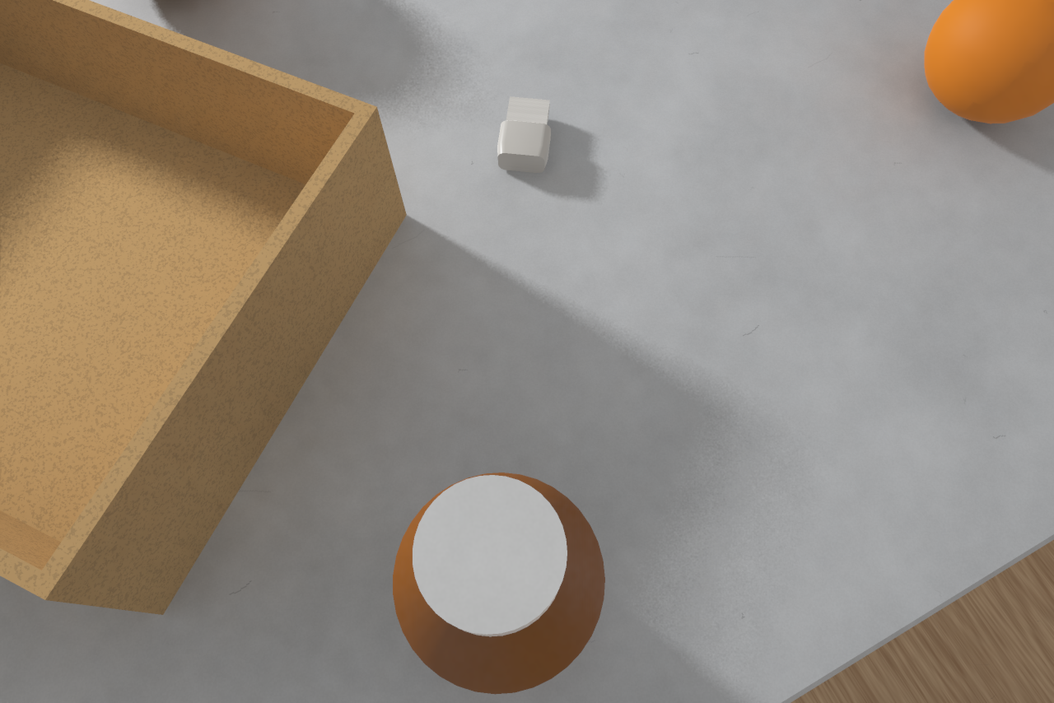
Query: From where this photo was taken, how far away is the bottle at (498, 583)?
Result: Somewhere near 139 millimetres.
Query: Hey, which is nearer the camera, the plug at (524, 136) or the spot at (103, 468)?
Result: It's the spot at (103, 468).
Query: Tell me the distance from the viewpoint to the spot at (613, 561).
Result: I'd estimate 291 millimetres.
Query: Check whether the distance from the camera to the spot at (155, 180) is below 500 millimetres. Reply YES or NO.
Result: YES
